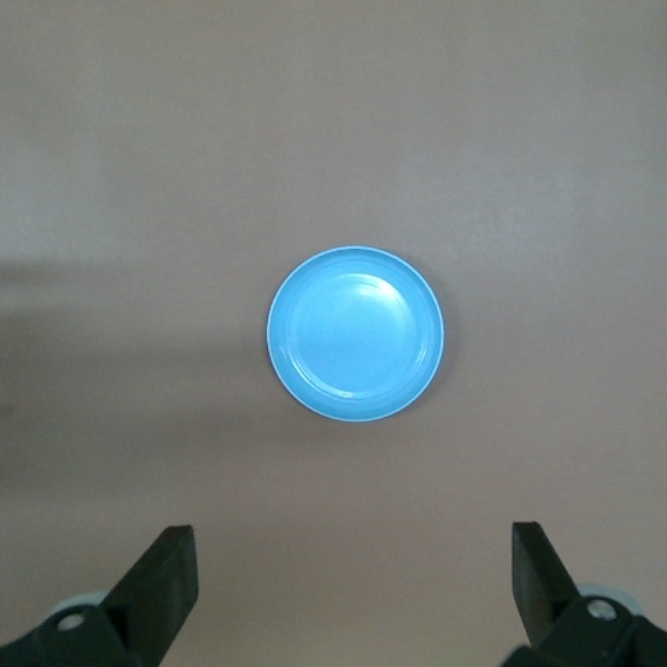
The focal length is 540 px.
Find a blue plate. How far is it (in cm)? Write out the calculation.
Pixel: (355, 332)
Edges: (266, 334), (443, 334)
Apparent span = 443 - 266 = 177 px
Actual span ≈ 19.9 cm
Depth = focal length * actual span / apparent span = 540 * 19.9 / 177 = 60.7 cm
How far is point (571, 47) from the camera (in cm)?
58.5
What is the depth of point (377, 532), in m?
0.653
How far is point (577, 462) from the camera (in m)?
0.639
